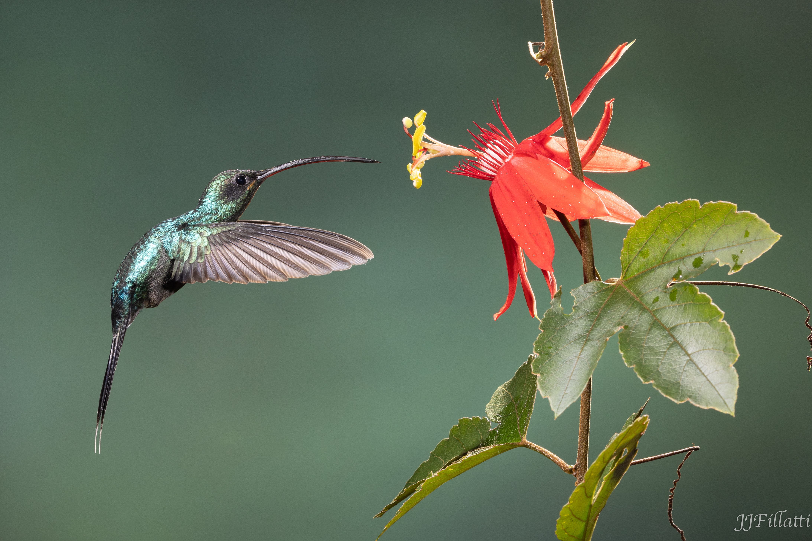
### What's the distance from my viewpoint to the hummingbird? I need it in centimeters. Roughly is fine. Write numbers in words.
twenty-five centimetres

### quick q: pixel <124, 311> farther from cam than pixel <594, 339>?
yes

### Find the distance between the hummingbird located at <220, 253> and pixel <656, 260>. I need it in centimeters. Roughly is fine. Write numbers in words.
fourteen centimetres

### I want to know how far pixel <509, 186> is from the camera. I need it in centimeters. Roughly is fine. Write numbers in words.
seventeen centimetres

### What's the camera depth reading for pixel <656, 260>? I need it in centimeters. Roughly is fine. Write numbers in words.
sixteen centimetres

